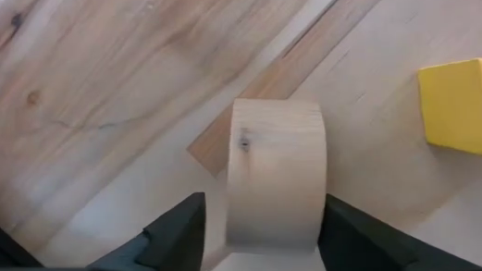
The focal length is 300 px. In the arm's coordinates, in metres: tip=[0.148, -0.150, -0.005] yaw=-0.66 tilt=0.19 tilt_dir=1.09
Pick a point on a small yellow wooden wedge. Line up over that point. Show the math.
Small yellow wooden wedge: pixel (473, 106)
Going straight down, the gripper lands at: (263, 207)
Error right in the picture ~ 0.059 m
Error up in the picture ~ 0.036 m
Picture right, in the arm's axes = (cos(yaw), sin(yaw)) = (cos(-0.66), sin(-0.66)) = (0.790, -0.613)
Picture up, in the arm's axes = (-sin(yaw), cos(yaw)) = (0.613, 0.790)
Move = error right * picture right + error up * picture up = 0.059 * (0.790, -0.613) + 0.036 * (0.613, 0.790) = (0.069, -0.008) m
Target = tip + move = (0.148, -0.150) + (0.069, -0.008) = (0.217, -0.158) m
Length of the move = sqrt(0.069**2 + (-0.008)**2) = 0.069 m
Already lined up (within 0.02 m)? 0.069 >= 0.02, so no
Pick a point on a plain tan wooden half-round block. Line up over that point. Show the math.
Plain tan wooden half-round block: pixel (275, 175)
Going straight down, the gripper lands at: (263, 207)
Error right in the picture ~ 0.003 m
Error up in the picture ~ 0.016 m
Picture right, in the arm's axes = (cos(yaw), sin(yaw)) = (cos(-0.66), sin(-0.66)) = (0.790, -0.613)
Picture up, in the arm's axes = (-sin(yaw), cos(yaw)) = (0.613, 0.790)
Move = error right * picture right + error up * picture up = 0.003 * (0.790, -0.613) + 0.016 * (0.613, 0.790) = (0.012, 0.011) m
Target = tip + move = (0.148, -0.150) + (0.012, 0.011) = (0.160, -0.139) m
Length of the move = sqrt(0.012**2 + 0.011**2) = 0.016 m
Already lined up (within 0.02 m)? 0.016 < 0.02, so yes
